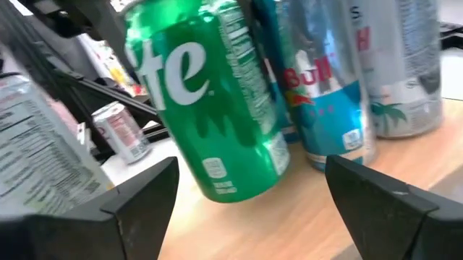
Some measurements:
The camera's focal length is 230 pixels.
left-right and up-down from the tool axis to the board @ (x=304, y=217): Right: 4 cm, down: 5 cm.
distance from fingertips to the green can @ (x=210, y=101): 4 cm.
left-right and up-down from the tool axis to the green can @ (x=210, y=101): Left: 2 cm, up: 3 cm.
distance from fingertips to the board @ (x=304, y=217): 7 cm.
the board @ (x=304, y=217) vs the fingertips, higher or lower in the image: Lower.
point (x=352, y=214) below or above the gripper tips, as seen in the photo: Below.
